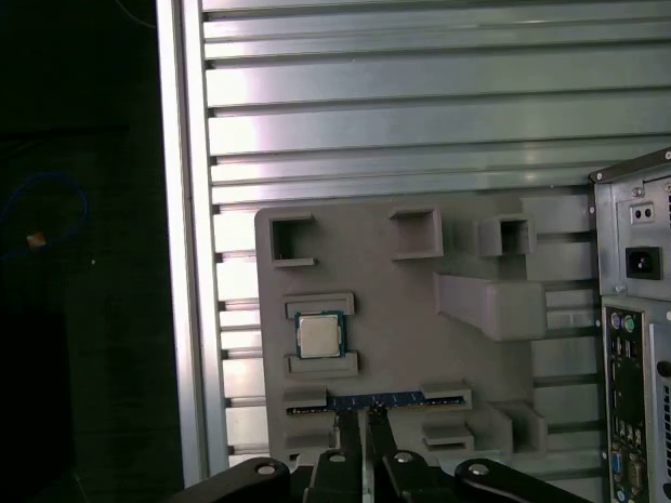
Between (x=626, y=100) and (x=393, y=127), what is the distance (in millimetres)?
198

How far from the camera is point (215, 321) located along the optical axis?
13.83 inches

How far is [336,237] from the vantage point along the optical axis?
13.63 inches

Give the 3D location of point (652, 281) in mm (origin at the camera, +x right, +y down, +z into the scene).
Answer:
(231, 22, 307)

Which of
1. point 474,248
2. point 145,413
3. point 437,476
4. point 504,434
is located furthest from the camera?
point 145,413

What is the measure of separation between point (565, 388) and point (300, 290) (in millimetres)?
236

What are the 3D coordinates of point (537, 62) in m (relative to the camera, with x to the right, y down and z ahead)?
(0.169, -0.159, 0.357)

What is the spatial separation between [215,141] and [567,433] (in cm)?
38.1

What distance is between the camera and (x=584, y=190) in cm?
35.6

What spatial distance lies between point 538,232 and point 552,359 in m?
0.11

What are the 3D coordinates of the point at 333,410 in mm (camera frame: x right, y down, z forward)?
(-1, 122, 326)

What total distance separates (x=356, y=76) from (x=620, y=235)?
0.819ft

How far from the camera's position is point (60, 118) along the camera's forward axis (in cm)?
119.7

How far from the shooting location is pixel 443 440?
0.32 metres

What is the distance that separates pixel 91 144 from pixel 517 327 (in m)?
1.30

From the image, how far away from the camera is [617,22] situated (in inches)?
14.10

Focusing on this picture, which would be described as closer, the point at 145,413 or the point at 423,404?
the point at 423,404

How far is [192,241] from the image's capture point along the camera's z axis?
358mm

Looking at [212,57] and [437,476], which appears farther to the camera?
[212,57]

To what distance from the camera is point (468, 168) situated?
355 mm

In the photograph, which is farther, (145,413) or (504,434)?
(145,413)

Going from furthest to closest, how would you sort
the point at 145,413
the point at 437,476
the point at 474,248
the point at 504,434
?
the point at 145,413 → the point at 474,248 → the point at 504,434 → the point at 437,476

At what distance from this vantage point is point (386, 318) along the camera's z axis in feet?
1.13
